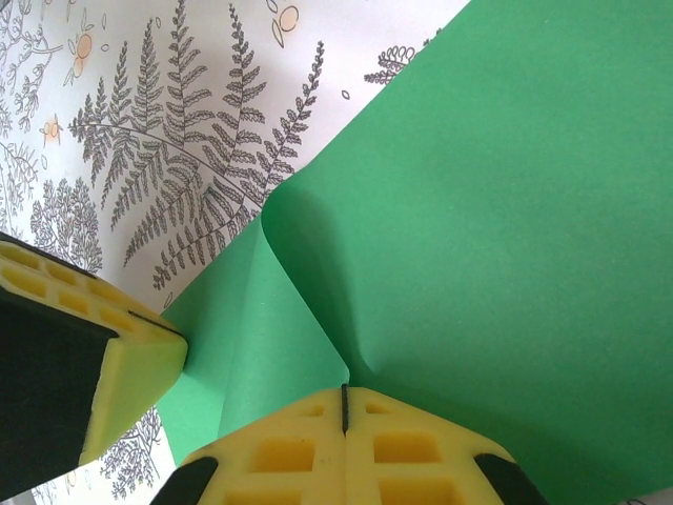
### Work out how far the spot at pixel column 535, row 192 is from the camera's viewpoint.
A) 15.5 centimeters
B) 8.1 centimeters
B)

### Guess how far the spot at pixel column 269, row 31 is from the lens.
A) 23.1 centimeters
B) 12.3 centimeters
B)

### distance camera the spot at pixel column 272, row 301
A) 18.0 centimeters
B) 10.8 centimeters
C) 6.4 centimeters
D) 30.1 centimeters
B)

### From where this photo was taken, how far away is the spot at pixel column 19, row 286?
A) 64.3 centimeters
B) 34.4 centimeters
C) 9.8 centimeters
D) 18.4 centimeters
C)

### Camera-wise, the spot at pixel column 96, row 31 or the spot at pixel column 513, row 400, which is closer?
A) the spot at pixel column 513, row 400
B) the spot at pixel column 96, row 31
A)

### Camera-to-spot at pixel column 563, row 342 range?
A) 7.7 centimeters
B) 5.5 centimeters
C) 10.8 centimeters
A)

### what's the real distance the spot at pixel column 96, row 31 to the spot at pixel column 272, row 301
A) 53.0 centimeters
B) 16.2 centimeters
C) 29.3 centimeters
B)

